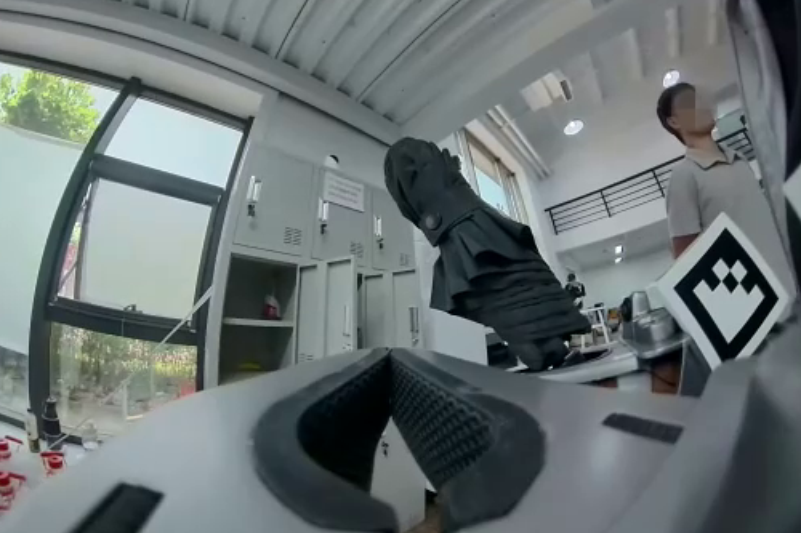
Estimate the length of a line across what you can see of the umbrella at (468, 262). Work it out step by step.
True size ≈ 9.4 cm
Opposite edges: (432, 285), (528, 226)
Size in the image = √((528 − 432)² + (285 − 226)²) = 113 px
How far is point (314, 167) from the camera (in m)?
1.022
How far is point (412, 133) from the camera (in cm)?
199.9
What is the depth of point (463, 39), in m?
1.375
